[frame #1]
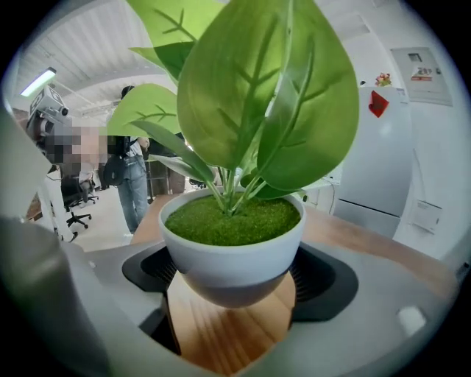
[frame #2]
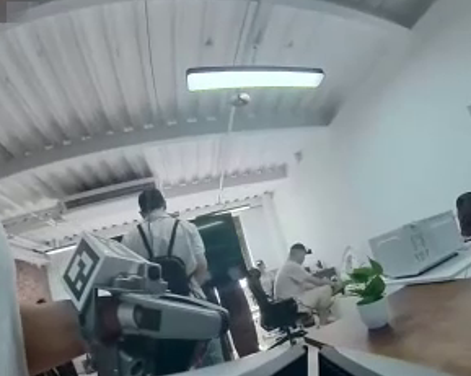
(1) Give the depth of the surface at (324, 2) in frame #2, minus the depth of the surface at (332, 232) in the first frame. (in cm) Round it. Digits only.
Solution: 140
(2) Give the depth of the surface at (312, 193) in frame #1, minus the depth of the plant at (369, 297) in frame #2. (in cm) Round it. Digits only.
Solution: 67
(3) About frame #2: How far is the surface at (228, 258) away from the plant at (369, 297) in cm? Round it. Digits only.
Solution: 217
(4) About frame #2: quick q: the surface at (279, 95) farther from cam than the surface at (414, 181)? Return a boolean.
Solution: true
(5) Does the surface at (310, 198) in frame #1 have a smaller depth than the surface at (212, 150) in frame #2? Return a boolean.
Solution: true
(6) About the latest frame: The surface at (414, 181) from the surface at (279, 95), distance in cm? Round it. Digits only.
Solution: 186
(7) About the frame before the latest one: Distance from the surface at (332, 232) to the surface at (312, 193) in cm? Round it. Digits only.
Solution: 132
